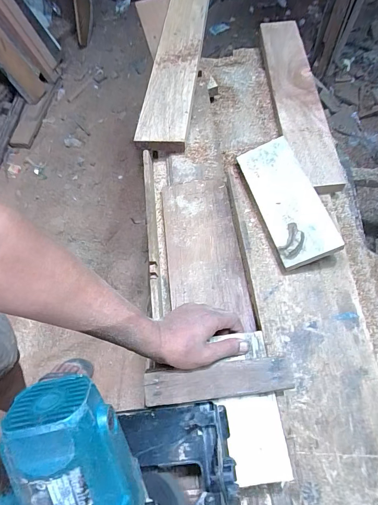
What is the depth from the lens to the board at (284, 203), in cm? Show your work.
Opposite edges: (264, 143), (316, 260)
Actual span across the view ≈ 25.2 cm
Span in the image = √((316 - 264)² + (260 - 143)²) = 128 px
Focal length ≈ 320 px
Depth = focal length · actual span / span in the image = 320 · 25.2 / 128 = 63.0 cm
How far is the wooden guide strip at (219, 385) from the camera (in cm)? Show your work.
Opposite edges: (143, 389), (292, 372)
Actual span across the view ≈ 19.7 cm
Span in the image = √((292 - 143)² + (389 - 372)²) = 150 px
Depth = focal length · actual span / span in the image = 320 · 19.7 / 150 = 42.0 cm
